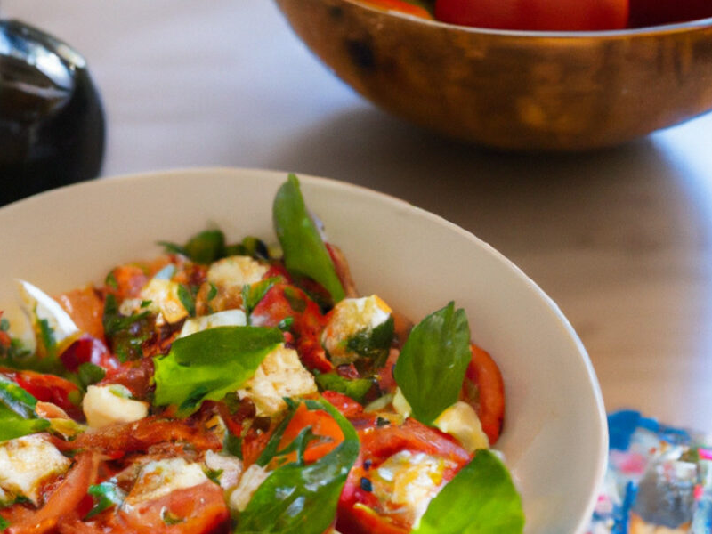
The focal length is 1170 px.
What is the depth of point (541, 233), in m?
0.488
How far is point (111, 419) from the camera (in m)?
0.354
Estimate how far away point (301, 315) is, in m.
0.388
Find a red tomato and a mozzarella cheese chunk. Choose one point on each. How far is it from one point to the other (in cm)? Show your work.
Red tomato: pixel (485, 392), depth ≈ 36.8 cm
Mozzarella cheese chunk: pixel (165, 479), depth ≈ 33.4 cm
Gap across the image ≈ 10.0 cm
Depth gap = 36.8 - 33.4 = 3.4 cm
Straight-line distance = √(gap across the image² + depth gap²) = √(10.0² + 3.4²) = 10.6 cm
